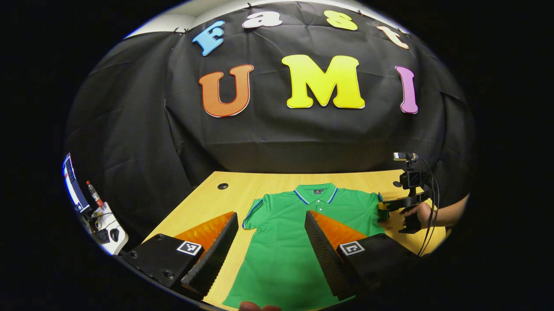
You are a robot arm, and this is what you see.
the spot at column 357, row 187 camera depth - 48.2 centimeters
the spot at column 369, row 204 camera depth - 36.7 centimeters
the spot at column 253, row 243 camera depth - 29.5 centimeters
